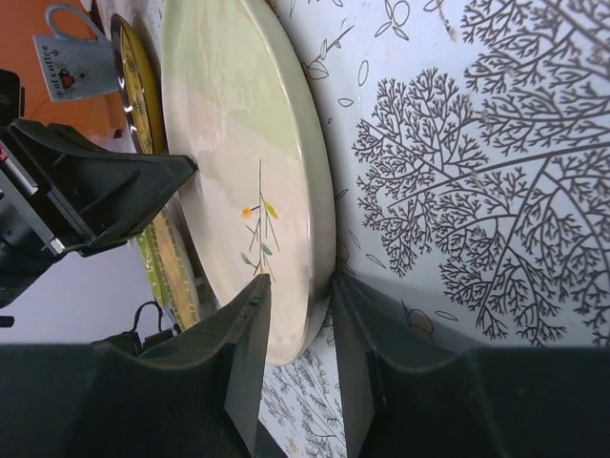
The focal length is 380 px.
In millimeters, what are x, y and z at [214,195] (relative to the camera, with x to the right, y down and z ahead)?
(-59, -25, 244)

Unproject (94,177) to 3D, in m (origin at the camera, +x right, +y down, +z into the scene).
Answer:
(-0.144, -0.038, 0.255)

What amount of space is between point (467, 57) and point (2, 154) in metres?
0.282

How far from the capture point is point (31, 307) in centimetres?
77.1

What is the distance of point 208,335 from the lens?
85 mm

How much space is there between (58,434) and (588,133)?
0.086 meters

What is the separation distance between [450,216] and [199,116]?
18.3cm

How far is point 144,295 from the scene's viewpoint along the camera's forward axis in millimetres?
882

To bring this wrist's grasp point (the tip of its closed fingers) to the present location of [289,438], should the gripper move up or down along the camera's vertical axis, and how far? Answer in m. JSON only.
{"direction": "down", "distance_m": 0.130}

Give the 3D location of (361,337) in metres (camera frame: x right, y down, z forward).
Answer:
(0.013, 0.023, 0.084)

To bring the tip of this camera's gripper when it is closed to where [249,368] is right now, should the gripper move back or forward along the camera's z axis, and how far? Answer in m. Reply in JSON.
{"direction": "back", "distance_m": 0.055}

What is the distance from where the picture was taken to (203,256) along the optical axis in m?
0.297

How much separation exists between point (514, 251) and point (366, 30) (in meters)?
0.071

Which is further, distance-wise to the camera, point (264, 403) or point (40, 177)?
point (264, 403)

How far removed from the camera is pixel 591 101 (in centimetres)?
6.4

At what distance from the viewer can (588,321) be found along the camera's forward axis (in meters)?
0.073

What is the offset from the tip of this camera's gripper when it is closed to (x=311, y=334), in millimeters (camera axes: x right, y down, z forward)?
(4, 25, 13)

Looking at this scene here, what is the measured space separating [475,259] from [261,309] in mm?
62

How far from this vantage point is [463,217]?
93mm

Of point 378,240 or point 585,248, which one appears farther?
point 378,240

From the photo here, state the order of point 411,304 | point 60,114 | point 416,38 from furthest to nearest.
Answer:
point 60,114 > point 411,304 > point 416,38

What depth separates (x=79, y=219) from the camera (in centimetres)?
24.7

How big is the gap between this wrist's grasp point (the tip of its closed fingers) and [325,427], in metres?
0.105

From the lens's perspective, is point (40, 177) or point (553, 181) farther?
point (40, 177)

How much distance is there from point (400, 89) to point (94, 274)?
0.882 m

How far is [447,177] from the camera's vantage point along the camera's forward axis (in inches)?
3.69

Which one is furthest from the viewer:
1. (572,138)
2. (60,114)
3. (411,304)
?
(60,114)
